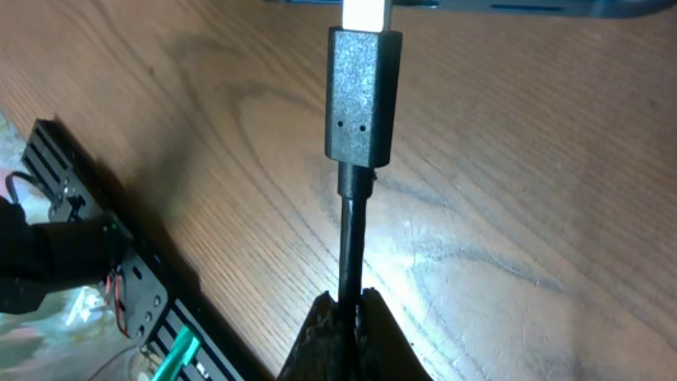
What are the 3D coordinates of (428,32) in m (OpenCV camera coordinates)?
(0.061, -0.107, 0.275)

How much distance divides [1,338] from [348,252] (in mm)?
1488

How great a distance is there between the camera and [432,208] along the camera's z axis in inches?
10.77

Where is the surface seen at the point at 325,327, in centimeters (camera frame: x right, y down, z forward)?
(-0.2, 2.5, 7.5)

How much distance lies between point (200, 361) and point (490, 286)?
0.806 feet

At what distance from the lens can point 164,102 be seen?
1.311 ft

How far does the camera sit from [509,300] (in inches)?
9.88

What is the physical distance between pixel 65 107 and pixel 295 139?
33.9 cm

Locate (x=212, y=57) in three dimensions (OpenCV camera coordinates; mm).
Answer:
(-114, -121, 368)

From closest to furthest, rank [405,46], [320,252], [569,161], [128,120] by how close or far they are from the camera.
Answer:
[569,161], [405,46], [320,252], [128,120]

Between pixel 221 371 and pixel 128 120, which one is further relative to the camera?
pixel 128 120

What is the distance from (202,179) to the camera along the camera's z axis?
0.375 meters

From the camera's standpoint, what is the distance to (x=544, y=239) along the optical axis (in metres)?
0.242

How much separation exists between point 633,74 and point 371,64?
215 mm

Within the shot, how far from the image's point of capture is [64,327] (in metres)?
1.287

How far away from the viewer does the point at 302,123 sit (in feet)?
1.059

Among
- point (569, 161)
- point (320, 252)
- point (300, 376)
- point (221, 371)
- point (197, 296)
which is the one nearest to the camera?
point (300, 376)

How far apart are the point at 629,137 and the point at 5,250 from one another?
1.358 ft

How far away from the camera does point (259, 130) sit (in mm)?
343

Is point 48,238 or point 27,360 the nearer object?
point 48,238

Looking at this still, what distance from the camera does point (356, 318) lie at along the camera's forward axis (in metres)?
0.080

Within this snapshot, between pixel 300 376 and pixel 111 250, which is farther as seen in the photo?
pixel 111 250

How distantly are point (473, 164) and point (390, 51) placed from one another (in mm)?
200
